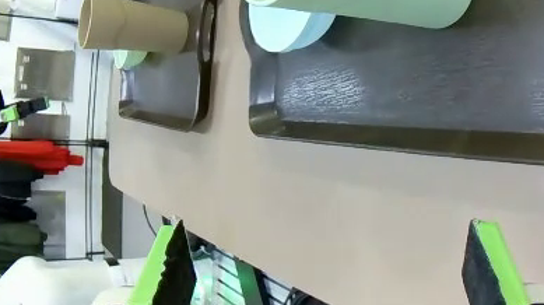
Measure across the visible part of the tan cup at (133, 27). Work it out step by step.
Real size: about 7.0 cm
Edges: (132, 50), (135, 2)
Size in the image = sqrt((135 - 132)^2 + (50 - 2)^2) = 48 px
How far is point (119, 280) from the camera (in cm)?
89.3
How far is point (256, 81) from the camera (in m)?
0.56
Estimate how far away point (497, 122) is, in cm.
34.1
